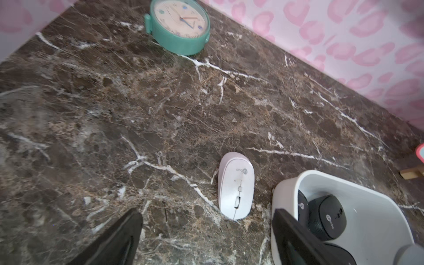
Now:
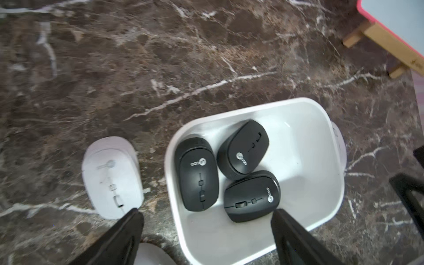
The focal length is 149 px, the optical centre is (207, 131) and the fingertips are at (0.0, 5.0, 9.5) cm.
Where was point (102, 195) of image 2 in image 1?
[231, 191]
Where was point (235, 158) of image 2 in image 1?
[325, 218]
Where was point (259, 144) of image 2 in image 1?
[340, 219]
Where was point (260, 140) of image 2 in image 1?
[341, 216]
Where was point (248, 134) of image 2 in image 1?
[333, 205]
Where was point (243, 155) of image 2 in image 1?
[331, 218]
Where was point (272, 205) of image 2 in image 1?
out of view
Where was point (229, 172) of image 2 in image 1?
[317, 228]
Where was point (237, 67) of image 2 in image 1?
[322, 152]
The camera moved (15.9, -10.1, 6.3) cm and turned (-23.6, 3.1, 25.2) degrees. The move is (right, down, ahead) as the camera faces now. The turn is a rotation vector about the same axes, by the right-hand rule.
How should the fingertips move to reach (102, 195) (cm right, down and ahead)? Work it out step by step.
Same point in image 1: (231, 191)
Lens distortion: small
Without the rotation = (231, 191) rotated by (23.6, -3.1, -25.2) degrees = (231, 115)
Parallax in x = 231 − 102 = 129 px
Pixels from centre = 231 − 207 = 24 px
Depth = (focal length × move right − pixels from centre × move ahead) ÷ parallax = (149 × 15.9 − 24 × 6.3) ÷ 129 = (2369.1 − 151.2) ÷ 129 = 2217.9 ÷ 129 = 17.2 cm
Right of the camera ≈ -12.2 cm
Down from the camera ≈ 6.9 cm
From the fingertips = (right, down, depth) − fingertips = (-12.2, 6.9, 17.2) − (0.0, 5.0, 9.5) = (-12.2, 1.9, 7.7) cm
If I closed now, would that point be between the fingertips? no
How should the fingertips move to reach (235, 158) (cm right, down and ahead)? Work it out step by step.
Same point in image 1: (325, 218)
Lens distortion: small
Without the rotation = (325, 218) rotated by (23.6, -3.1, -25.2) degrees = (315, 100)
Parallax in x = 315 − 235 = 80 px
Pixels from centre = 315 − 207 = 108 px
Depth = (focal length × move right − pixels from centre × move ahead) ÷ parallax = (149 × 15.9 − 108 × 6.3) ÷ 80 = (2369.1 − 680.4) ÷ 80 = 1688.7 ÷ 80 = 21.1 cm
Right of the camera ≈ 4.0 cm
Down from the camera ≈ 3.6 cm
From the fingertips = (right, down, depth) − fingertips = (4.0, 3.6, 21.1) − (0.0, 5.0, 9.5) = (4.0, -1.4, 11.6) cm
If I closed now, would that point be between the fingertips? no
